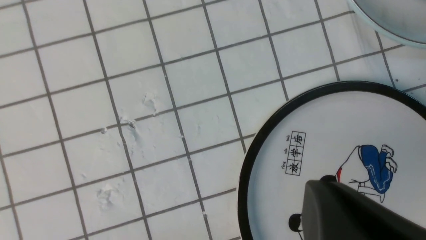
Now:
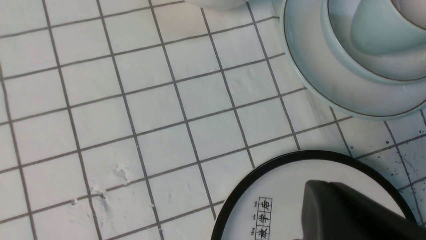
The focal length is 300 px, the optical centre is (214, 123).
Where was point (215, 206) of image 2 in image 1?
[245, 140]
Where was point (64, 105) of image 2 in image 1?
[89, 30]
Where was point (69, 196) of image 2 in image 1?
[99, 124]
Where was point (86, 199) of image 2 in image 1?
[116, 128]
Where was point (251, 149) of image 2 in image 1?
[285, 81]
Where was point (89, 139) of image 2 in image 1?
[116, 67]
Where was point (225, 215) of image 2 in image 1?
[256, 149]
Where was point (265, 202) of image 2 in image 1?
[298, 136]
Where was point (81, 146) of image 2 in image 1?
[108, 74]
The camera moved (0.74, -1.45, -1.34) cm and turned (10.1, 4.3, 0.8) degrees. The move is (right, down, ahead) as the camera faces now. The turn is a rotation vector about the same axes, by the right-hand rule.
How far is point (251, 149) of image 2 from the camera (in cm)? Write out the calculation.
Same point in image 1: (285, 81)
Lens distortion: small
Corrected for the turn = (285, 81) rotated by (-10.1, -4.3, -0.8) degrees = (261, 134)
Disparity in y = 134 - 149 = -15 px
Pixels from centre = 134 - 123 = 11 px
Depth = (focal length * move down - pixels from centre * move ahead) / disparity = (300 * (-1.45) - 11 * (-1.34)) / (-15) = (-435 - (-14.74)) / (-15) = -420.26 / (-15) = 28.0 cm
